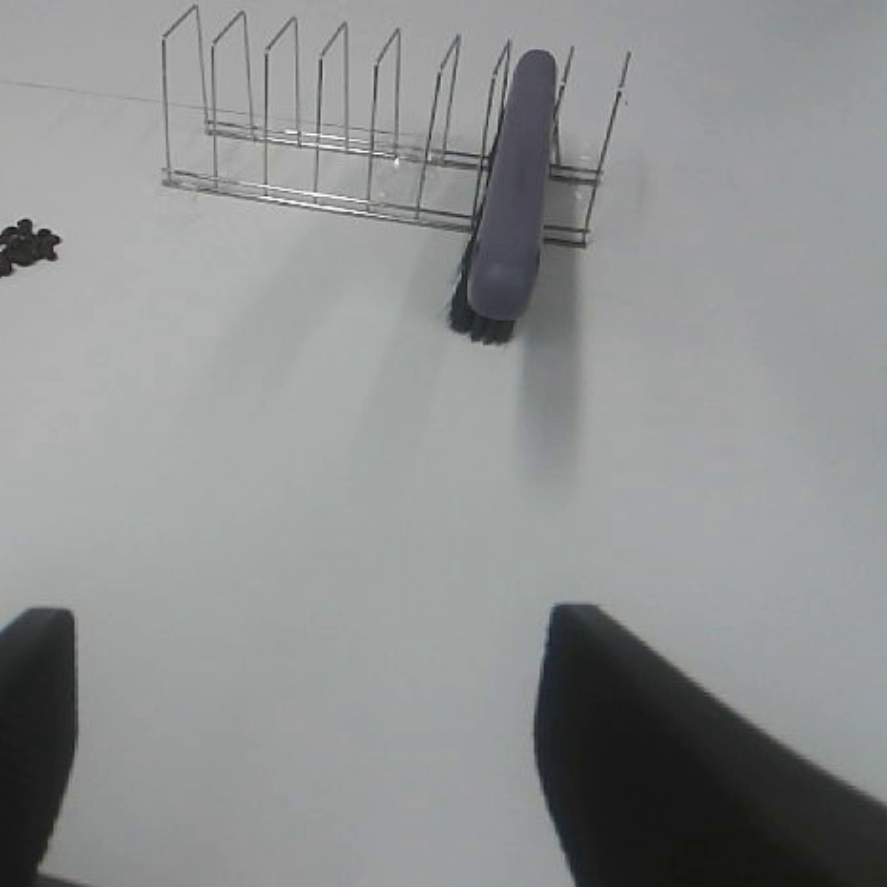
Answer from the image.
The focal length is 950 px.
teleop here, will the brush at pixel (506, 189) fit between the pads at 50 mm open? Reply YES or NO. YES
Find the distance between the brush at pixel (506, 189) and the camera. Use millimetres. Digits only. 475
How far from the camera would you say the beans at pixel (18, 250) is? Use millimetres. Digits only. 612
